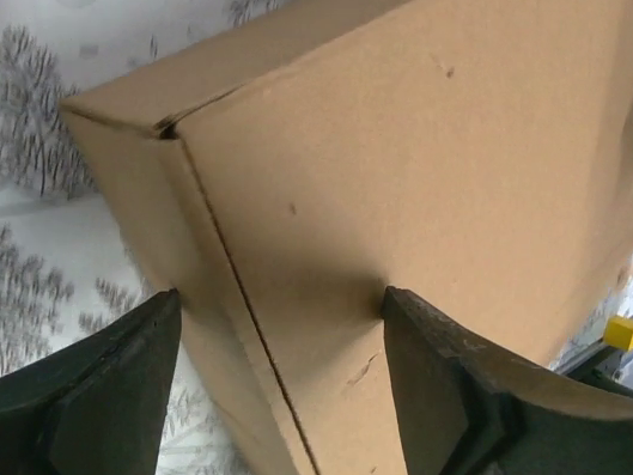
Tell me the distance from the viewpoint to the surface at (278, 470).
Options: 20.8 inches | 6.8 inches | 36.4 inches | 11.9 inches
6.8 inches
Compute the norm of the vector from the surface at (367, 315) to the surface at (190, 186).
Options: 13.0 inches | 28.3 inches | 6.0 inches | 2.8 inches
2.8 inches
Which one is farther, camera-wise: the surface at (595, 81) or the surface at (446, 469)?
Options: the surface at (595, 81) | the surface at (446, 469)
the surface at (595, 81)
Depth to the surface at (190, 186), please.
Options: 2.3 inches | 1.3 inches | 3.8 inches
3.8 inches
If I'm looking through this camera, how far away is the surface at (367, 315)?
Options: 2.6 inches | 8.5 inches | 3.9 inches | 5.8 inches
5.8 inches
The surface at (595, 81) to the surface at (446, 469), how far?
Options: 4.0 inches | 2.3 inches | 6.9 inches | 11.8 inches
6.9 inches
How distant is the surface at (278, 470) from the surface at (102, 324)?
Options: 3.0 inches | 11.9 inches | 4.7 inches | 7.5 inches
3.0 inches
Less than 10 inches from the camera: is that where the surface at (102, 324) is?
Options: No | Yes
Yes
